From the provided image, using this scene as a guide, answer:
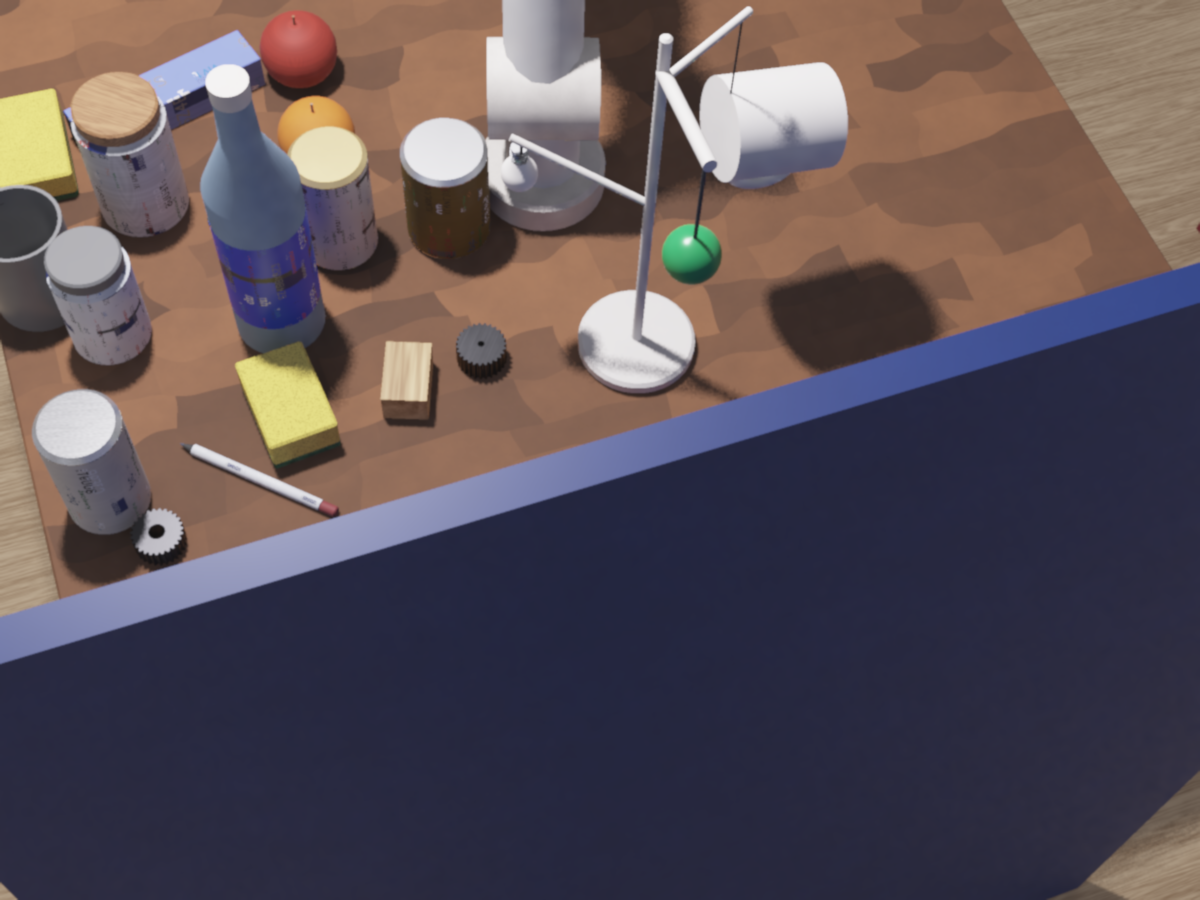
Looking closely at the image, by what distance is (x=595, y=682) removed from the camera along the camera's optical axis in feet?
3.04

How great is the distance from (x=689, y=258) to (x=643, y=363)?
10.35 inches

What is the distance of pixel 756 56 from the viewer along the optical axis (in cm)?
163.9

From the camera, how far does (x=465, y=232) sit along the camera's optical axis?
4.844 feet

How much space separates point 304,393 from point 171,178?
0.24 metres

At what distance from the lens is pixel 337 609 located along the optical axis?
0.74 m

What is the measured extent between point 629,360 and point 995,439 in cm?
63.9

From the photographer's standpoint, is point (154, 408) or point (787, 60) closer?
point (154, 408)

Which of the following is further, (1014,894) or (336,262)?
(1014,894)

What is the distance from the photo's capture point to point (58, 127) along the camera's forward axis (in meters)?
1.52

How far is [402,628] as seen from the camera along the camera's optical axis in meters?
0.78

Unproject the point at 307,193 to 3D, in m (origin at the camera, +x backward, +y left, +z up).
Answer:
(-1.405, 0.241, 0.211)

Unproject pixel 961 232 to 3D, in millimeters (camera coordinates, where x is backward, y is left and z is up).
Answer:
(-1544, -327, 197)

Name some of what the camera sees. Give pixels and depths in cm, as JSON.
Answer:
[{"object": "gear", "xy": [156, 528], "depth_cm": 135.4}, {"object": "jar", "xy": [97, 295], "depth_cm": 135.7}]

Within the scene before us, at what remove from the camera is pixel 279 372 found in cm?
140.3

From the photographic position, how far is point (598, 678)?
3.026 feet

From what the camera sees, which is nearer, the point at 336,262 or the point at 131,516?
the point at 131,516

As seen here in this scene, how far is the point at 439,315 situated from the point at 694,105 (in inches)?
13.16
